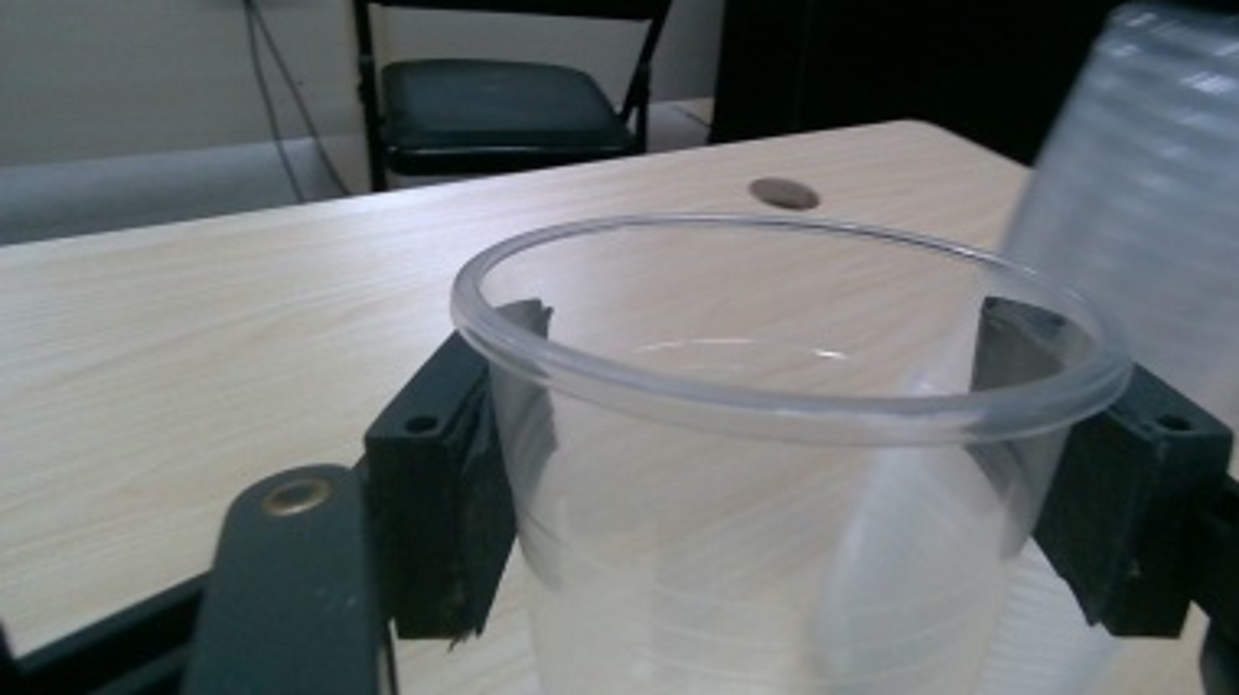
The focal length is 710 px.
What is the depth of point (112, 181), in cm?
116.1
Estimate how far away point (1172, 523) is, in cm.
7.1
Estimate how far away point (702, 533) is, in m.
0.063
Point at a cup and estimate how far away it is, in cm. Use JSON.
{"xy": [780, 491], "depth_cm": 6.0}
